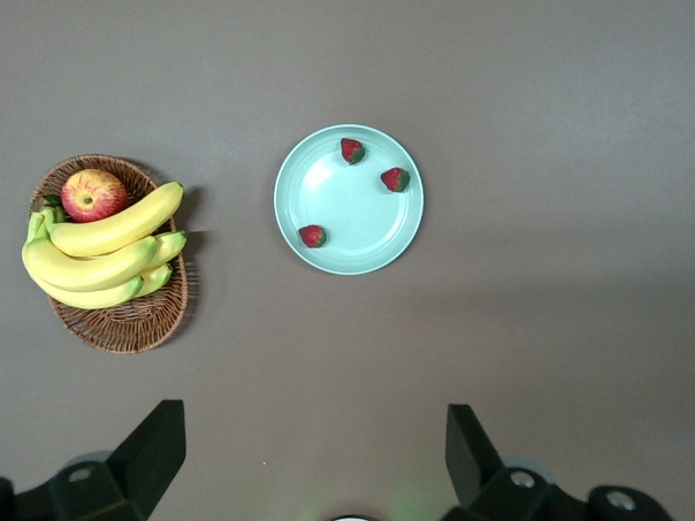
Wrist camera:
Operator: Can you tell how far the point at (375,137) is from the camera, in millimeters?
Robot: 585
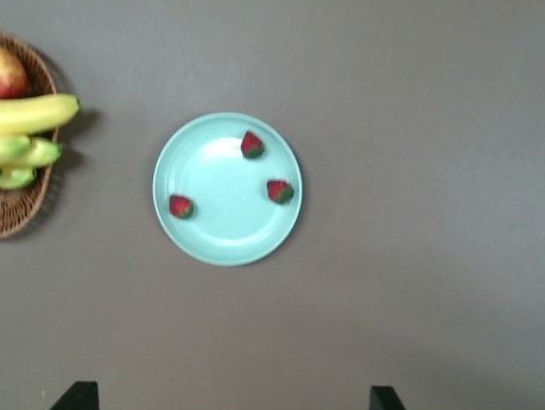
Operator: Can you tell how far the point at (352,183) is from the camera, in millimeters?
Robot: 624
